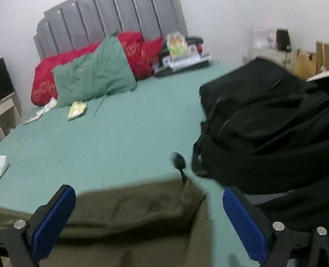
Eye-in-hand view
Query: Tell me how far into the scene the grey headboard @ column 115, row 10 sits, measured from the camera. Report lengths in cm. A rough figure will do.
Result: Looks like 129 centimeters.
Query: Guess how far the olive-green garment @ column 128, row 234 is from the lens. Report lengths in cm. A rough figure will do.
Result: I'd say 23 centimeters.
Query: Work out which of the green bed sheet @ column 99, row 145 and the spot at pixel column 87, row 250 is closer to the camera.
Result: The spot at pixel column 87, row 250 is closest.
